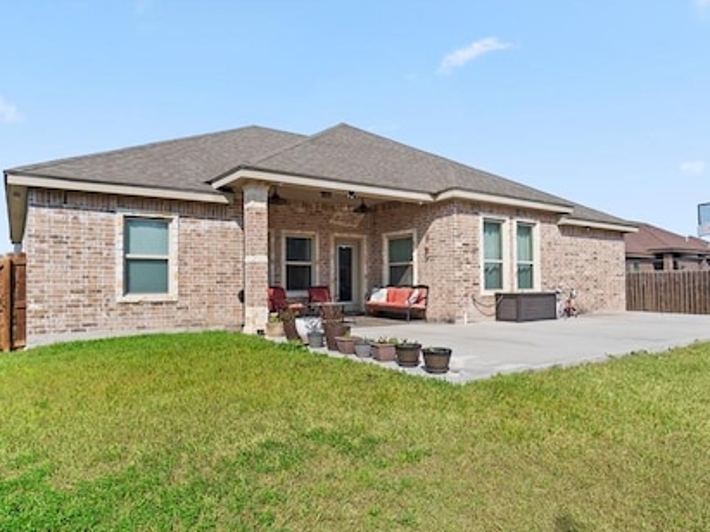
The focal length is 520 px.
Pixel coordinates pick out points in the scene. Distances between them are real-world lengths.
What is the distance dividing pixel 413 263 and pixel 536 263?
142 inches

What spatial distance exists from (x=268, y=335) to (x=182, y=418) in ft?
17.6

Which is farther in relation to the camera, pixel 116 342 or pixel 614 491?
pixel 116 342

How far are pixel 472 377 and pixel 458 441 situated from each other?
207 cm

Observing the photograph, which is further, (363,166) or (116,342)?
(363,166)

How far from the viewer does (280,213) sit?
13957 mm

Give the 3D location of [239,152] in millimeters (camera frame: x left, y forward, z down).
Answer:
(3073, 13723, -3033)

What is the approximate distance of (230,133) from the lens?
15.1 meters

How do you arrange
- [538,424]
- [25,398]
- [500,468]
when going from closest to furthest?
[500,468]
[538,424]
[25,398]

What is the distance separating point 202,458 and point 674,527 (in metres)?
3.18

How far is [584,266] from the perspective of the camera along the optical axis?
56.1 ft

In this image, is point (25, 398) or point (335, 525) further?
point (25, 398)

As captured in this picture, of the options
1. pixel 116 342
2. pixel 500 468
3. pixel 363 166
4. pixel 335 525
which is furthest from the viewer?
pixel 363 166

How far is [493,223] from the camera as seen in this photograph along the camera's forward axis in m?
13.8

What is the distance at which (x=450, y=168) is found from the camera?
49.6 ft

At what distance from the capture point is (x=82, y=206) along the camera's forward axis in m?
10.1

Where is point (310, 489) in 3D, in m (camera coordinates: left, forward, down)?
(0.30, 3.59, 1.49)

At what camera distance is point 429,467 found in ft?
12.9

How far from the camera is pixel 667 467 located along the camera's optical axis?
12.7 ft

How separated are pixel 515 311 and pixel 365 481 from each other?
33.6 ft

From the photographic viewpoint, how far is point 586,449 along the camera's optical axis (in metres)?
4.21

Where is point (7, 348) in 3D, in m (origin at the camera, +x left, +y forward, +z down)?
(6.56, 10.05, 1.53)

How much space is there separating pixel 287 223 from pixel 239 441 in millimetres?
9994
